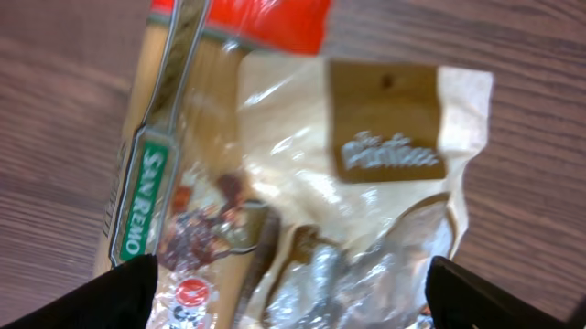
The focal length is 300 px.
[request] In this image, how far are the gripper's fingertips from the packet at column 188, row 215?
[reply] 71 millimetres
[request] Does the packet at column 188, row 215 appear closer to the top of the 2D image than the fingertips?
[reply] yes
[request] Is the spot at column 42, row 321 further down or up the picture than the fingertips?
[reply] down
